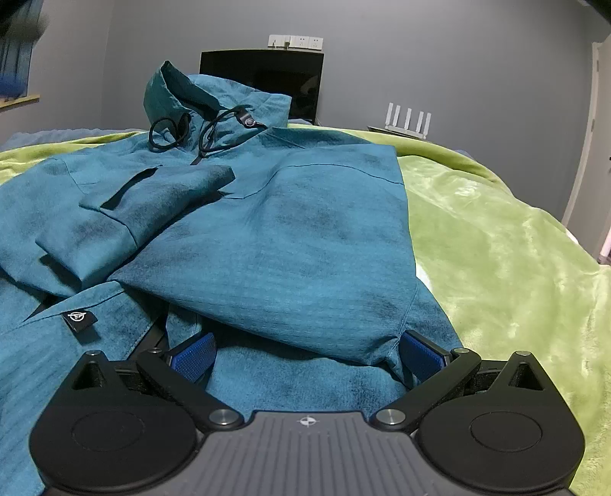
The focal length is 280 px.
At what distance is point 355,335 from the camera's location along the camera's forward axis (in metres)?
0.147

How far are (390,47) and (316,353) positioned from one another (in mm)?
1969

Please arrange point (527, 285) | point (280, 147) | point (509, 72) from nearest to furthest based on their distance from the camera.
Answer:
point (527, 285) < point (280, 147) < point (509, 72)

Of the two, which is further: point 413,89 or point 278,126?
point 413,89

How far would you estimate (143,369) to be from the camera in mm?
73

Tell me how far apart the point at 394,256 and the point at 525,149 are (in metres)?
2.175

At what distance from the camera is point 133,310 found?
13.7 centimetres

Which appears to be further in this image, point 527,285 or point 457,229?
point 457,229

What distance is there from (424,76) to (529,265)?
1.777 metres

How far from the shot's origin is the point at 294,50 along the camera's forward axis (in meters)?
1.347

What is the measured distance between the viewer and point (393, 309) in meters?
0.161

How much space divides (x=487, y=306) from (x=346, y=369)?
143 mm

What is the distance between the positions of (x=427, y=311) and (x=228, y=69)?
6.205ft

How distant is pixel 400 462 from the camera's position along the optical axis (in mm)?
42

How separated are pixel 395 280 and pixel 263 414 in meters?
0.142

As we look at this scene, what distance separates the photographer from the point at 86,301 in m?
0.116

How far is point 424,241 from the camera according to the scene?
28.0cm

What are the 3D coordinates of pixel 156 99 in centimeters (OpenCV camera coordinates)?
(-30.1, -33.2, 43.3)

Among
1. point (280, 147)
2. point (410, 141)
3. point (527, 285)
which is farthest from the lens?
point (410, 141)

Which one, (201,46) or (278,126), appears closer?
(278,126)

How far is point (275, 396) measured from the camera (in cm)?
12.7

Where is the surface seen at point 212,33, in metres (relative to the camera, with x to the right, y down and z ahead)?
(-0.685, -1.671, 1.427)

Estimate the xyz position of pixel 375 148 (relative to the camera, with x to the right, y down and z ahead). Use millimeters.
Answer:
(98, -168, 373)
